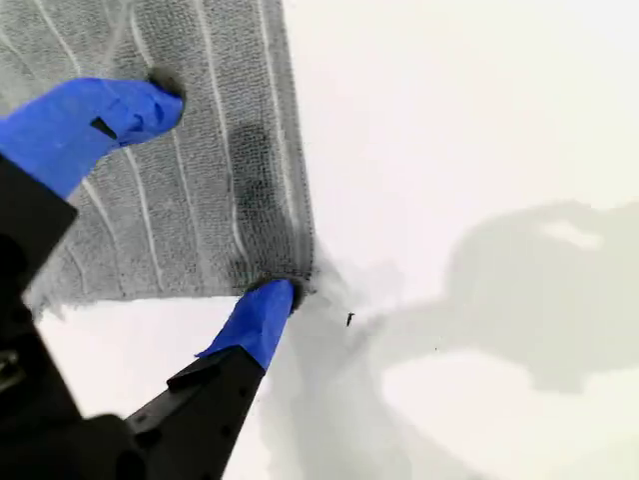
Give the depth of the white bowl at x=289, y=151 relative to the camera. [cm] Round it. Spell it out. white bowl not found
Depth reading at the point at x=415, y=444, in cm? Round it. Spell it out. seventeen centimetres
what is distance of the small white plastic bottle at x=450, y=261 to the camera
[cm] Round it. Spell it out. not in the image
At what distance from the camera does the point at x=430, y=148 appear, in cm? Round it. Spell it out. fourteen centimetres
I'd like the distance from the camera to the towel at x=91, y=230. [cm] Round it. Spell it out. eighteen centimetres
